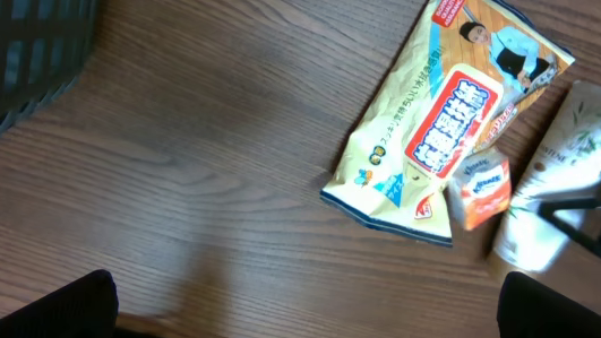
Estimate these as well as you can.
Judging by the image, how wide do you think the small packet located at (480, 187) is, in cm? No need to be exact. That'd be about 6 cm.
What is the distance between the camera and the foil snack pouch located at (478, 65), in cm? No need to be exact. About 32 cm from the camera.
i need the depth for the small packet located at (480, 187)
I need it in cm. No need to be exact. Maybe 34 cm.
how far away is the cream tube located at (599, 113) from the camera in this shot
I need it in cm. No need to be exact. Approximately 34 cm.
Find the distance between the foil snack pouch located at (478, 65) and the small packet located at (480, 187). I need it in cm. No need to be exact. They're about 11 cm apart.
